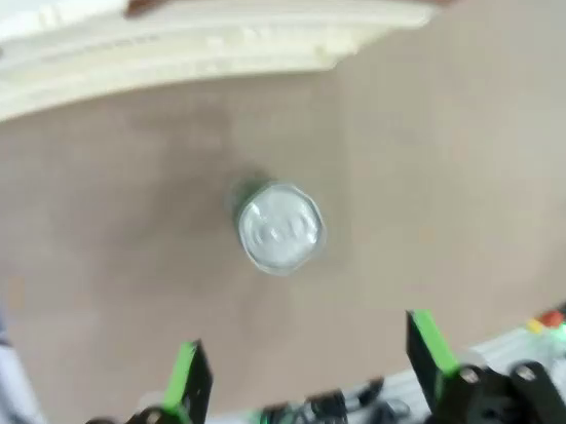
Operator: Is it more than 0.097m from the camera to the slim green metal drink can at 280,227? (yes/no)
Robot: yes
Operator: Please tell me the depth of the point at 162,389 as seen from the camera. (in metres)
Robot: Depth: 0.362m.
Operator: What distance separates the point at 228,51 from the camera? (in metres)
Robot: Its depth is about 0.234m.
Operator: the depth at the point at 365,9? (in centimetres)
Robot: Approximately 16.6cm.
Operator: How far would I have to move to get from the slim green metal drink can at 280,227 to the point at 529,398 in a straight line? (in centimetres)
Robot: About 16.2cm, straight-line.
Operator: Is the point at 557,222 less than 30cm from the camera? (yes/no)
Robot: no
